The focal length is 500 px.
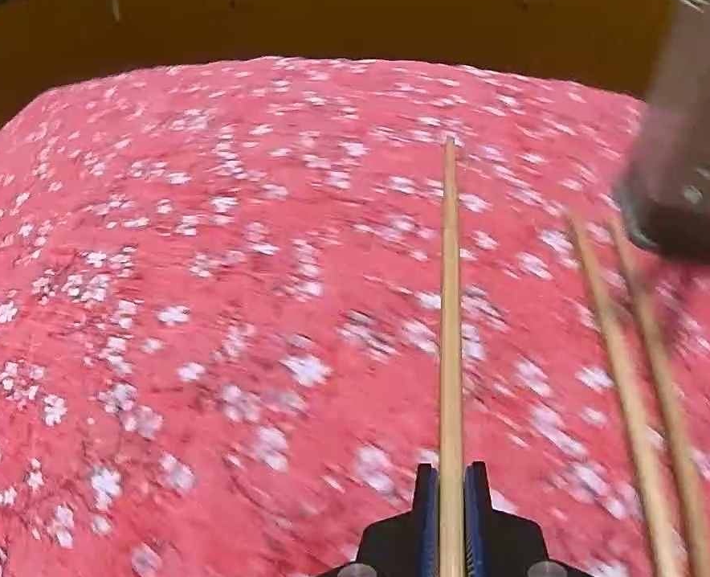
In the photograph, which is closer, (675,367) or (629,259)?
(675,367)

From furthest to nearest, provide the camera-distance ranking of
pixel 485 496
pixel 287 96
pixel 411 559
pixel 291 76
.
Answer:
pixel 291 76
pixel 287 96
pixel 485 496
pixel 411 559

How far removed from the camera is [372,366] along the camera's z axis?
0.495 feet

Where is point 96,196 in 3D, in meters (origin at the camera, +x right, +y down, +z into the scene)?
(-0.136, -0.051, 0.231)

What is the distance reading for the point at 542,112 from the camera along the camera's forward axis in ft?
0.89

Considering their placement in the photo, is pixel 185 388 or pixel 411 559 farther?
pixel 185 388

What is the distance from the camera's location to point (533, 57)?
3.847 ft

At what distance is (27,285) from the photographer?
18.9 cm

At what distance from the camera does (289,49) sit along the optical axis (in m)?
1.26

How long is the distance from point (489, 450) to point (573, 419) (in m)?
0.03

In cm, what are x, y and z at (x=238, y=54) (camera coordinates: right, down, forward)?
(-35.2, -66.5, 127.8)

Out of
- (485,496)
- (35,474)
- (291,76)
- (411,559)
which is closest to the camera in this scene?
(411,559)

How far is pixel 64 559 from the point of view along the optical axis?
4.33 inches

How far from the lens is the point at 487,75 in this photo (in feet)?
1.01

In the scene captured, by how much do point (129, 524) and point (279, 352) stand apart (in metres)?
0.07

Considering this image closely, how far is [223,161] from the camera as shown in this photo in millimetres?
240

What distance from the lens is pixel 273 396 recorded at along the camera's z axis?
0.476 ft

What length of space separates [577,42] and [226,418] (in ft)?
4.41

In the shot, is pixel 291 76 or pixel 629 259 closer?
pixel 629 259

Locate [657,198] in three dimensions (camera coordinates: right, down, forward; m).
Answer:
(0.121, -0.041, 0.173)

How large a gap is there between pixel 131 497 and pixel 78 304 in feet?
0.29

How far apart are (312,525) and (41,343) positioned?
130 millimetres

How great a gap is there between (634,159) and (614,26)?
3.913 ft
